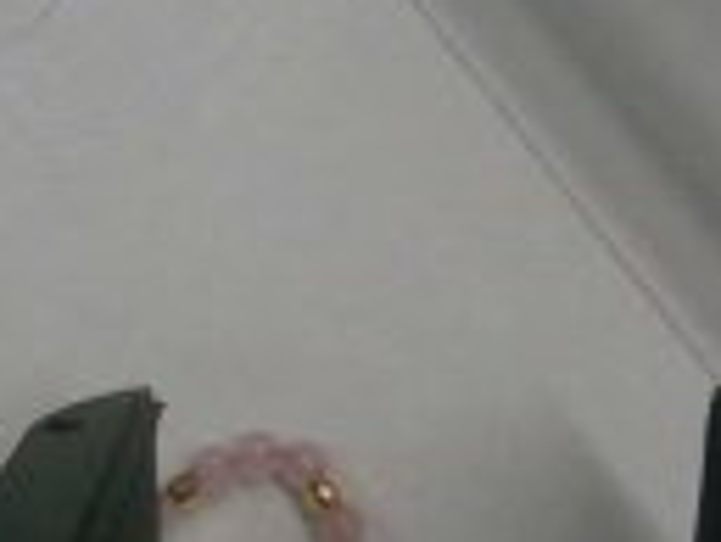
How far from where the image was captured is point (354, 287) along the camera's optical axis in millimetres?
128

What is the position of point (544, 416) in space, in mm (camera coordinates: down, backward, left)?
(15, -122, -18)

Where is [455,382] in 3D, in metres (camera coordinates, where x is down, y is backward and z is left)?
(0.011, -0.123, -0.010)

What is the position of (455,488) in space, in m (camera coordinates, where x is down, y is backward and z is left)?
(0.021, -0.118, -0.009)

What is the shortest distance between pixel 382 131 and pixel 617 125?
0.084 ft

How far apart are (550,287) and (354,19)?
39mm

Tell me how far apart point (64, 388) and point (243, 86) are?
0.040 m

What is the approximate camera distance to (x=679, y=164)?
0.135m

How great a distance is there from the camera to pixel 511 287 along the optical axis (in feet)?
0.420

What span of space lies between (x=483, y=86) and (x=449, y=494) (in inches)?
1.86

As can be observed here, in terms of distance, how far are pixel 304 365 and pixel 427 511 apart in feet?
0.064

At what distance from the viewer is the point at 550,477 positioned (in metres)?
0.119

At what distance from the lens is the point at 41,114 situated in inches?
5.35

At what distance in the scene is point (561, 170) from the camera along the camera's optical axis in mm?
134

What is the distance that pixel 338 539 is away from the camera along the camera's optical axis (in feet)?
0.379

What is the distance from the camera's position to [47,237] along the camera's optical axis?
0.424 feet

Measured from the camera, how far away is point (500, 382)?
123 millimetres

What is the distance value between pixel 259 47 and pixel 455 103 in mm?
23
